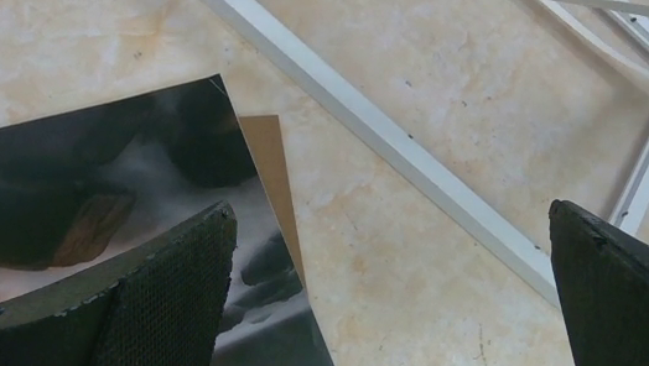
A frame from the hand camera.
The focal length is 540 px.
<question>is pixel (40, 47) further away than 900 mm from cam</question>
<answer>no</answer>
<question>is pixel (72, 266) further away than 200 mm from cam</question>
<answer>yes</answer>
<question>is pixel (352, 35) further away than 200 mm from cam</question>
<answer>yes</answer>
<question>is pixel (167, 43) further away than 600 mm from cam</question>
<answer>no</answer>
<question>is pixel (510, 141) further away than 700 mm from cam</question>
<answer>no</answer>
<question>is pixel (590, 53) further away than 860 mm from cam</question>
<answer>no</answer>
